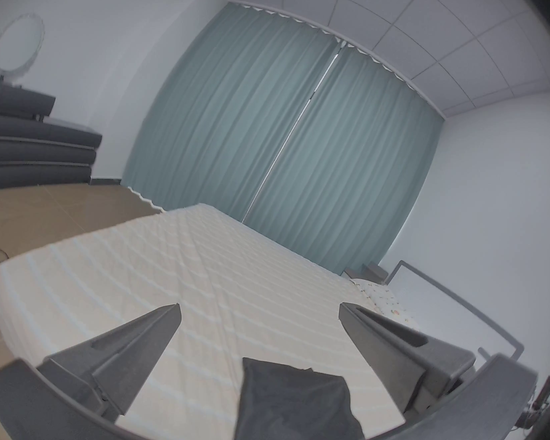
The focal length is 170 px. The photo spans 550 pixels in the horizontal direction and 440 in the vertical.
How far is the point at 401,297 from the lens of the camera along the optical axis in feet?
4.493

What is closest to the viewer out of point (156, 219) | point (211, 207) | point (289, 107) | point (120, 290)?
point (120, 290)

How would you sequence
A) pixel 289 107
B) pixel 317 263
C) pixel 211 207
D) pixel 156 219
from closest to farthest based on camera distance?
pixel 156 219
pixel 211 207
pixel 289 107
pixel 317 263

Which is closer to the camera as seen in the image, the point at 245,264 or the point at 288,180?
the point at 245,264

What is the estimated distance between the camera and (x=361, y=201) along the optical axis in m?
1.803

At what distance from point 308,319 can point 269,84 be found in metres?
2.061

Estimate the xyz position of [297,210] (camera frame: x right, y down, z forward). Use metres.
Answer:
(0.235, -0.096, 1.808)

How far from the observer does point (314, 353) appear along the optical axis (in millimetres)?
478

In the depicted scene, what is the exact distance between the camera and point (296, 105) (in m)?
1.600

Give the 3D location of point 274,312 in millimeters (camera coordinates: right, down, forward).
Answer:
(3, 342, 596)

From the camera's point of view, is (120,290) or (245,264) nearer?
(120,290)

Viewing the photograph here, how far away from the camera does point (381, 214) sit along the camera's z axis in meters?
1.838

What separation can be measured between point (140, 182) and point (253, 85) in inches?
66.44

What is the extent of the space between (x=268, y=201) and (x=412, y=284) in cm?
164.5

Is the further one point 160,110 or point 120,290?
point 160,110

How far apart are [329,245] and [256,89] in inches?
73.59

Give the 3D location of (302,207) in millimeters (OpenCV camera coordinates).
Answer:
(284, -127, 1804)

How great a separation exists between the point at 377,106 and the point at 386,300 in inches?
78.88

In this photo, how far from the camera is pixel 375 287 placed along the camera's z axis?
1436 millimetres

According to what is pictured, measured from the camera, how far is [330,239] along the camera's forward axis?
1.876 m

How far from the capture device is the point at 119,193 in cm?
144.8

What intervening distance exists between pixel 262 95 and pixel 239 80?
318 mm

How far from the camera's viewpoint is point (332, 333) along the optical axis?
639 millimetres
